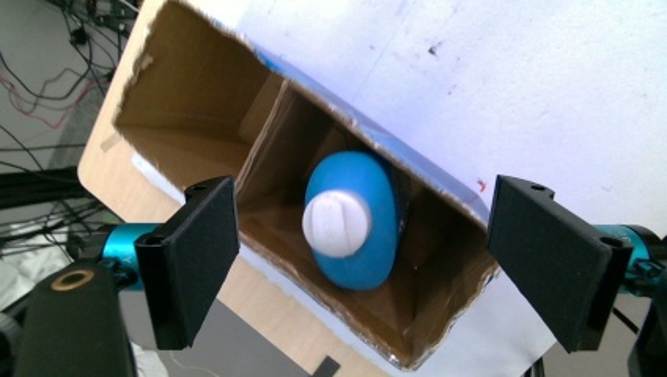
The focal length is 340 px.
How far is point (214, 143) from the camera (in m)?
0.317
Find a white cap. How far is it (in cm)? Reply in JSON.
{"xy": [337, 215], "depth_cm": 15.7}
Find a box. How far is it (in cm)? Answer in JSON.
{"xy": [224, 113], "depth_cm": 34.4}
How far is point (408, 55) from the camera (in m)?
0.328
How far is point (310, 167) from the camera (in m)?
0.364
